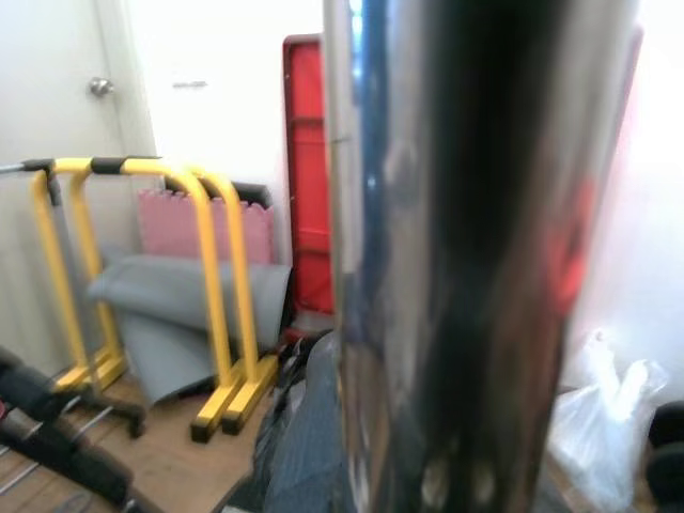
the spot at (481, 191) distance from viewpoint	6.5 centimetres
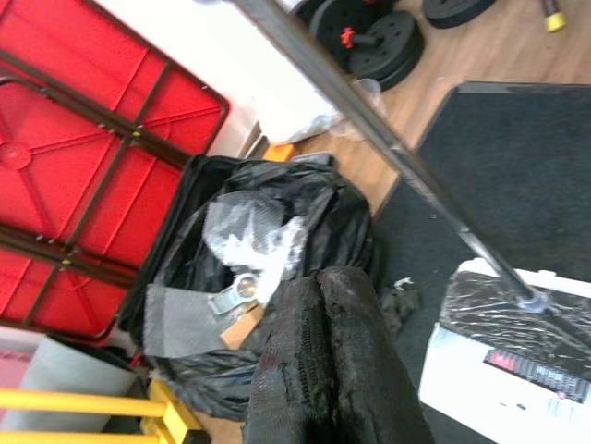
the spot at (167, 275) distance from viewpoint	83.3 centimetres
